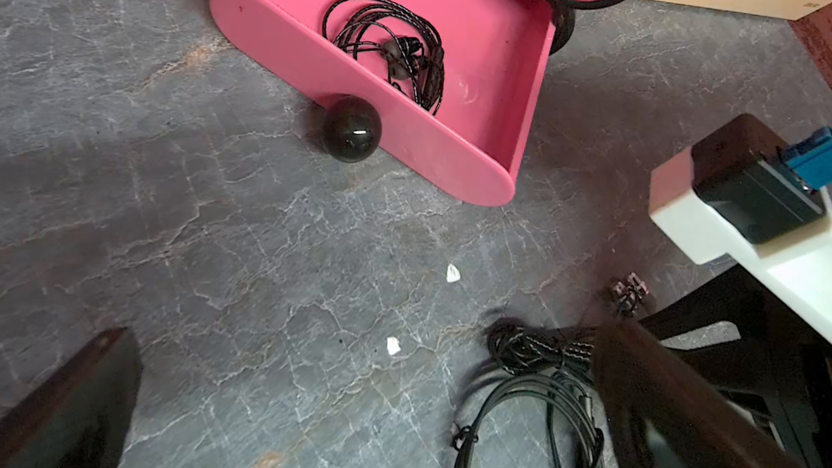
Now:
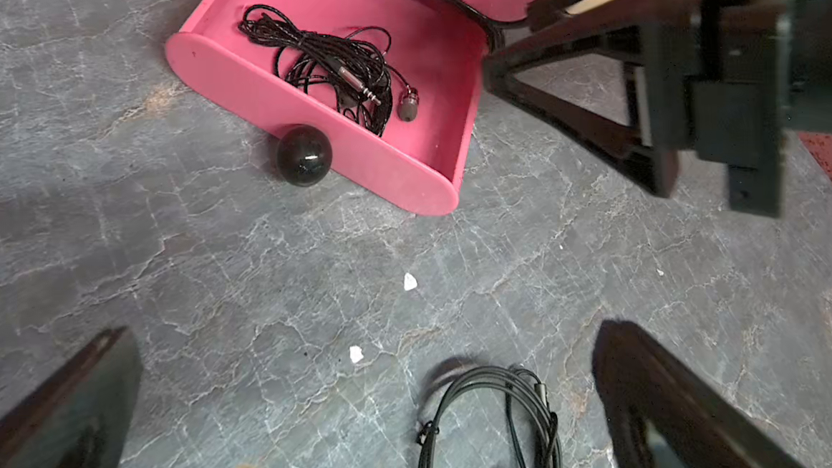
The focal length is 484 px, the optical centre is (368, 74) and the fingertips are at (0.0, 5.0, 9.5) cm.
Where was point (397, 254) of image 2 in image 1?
[441, 243]
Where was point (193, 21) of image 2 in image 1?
out of view
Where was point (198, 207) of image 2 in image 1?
[236, 174]
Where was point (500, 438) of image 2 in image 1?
[538, 450]
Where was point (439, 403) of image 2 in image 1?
[480, 407]
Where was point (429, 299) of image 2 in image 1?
[473, 294]
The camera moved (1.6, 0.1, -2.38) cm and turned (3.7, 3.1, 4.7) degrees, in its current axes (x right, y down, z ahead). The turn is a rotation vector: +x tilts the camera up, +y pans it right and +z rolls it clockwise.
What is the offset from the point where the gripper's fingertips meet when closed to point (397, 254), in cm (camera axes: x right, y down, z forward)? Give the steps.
Match in image 1: (441, 243)
Lens distortion: small
Corrected for the turn = (441, 243) rotated by (-3.7, -3.1, -4.7) degrees = (431, 272)
Shift in x = 431 - 397 = 34 px
Pixels from centre = 431 - 368 = 63 px
Depth = (focal length * move right - pixels from centre * move ahead) / shift = (484 * 1.6 - 63 * (-2.38)) / 34 = (774.4 - (-149.94)) / 34 = 924.34 / 34 = 27.2 cm
Right of the camera ~ 1.7 cm
Down from the camera ~ 9.5 cm
From the fingertips = (right, down, depth) - fingertips = (1.7, 9.5, 27.2) - (0.0, 5.0, 9.5) = (1.7, 4.5, 17.7) cm
Between the fingers? no
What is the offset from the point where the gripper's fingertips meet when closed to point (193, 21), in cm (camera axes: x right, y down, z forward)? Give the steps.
Match in image 1: out of view, so can't triangulate
Estimated depth ~ 25.7 cm
Right of the camera = (x - centre x) * depth / focal length = (193 - 368) * 25.7 / 484 = -9.3 cm
Down from the camera = (y - centre y) * depth / focal length = (21 - 74) * 25.7 / 484 = -2.8 cm
From the fingertips = (right, down, depth) - fingertips = (-9.3, -2.8, 25.7) - (0.0, 5.0, 9.5) = (-9.3, -7.8, 16.2) cm
Between the fingers? no
